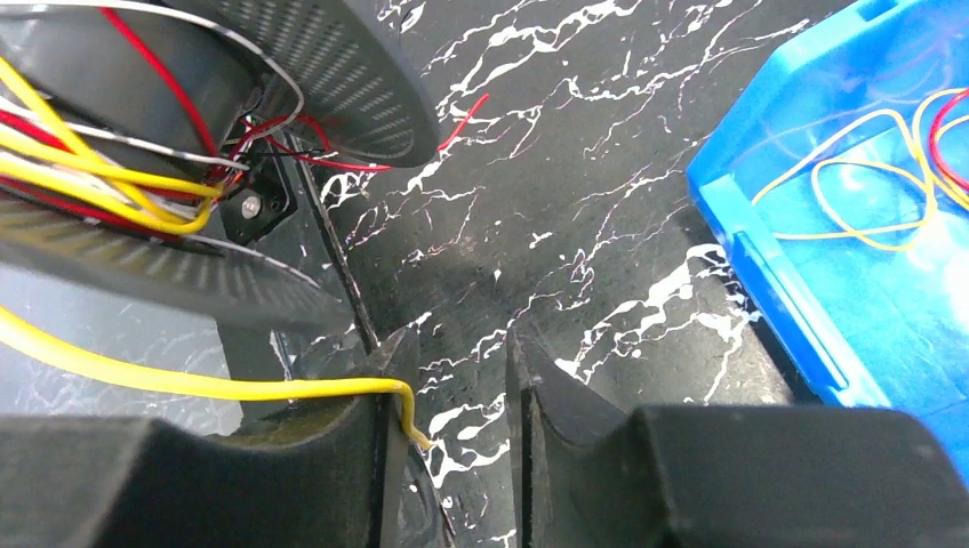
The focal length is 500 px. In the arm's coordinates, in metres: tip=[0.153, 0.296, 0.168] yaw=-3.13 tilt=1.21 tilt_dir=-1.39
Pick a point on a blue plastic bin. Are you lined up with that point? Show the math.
Blue plastic bin: at (863, 305)
Going straight down, the gripper lands at: (574, 381)
Gap right in the picture: about 0.143 m
Gap up in the picture: about 0.029 m
Picture right, in the arm's axes = (cos(yaw), sin(yaw)) = (cos(-3.13), sin(-3.13)) = (-1.000, -0.012)
Picture up, in the arm's axes = (-sin(yaw), cos(yaw)) = (0.012, -1.000)
Move = gap right * picture right + gap up * picture up = 0.143 * (-1.000, -0.012) + 0.029 * (0.012, -1.000) = (-0.143, -0.031) m
Goal = tip + move = (0.153, 0.296) + (-0.143, -0.031) = (0.010, 0.265) m
Length of the move = sqrt((-0.143)^2 + (-0.031)^2) = 0.146 m
Lined up (within 0.02 m)? 0.146 >= 0.02, so no
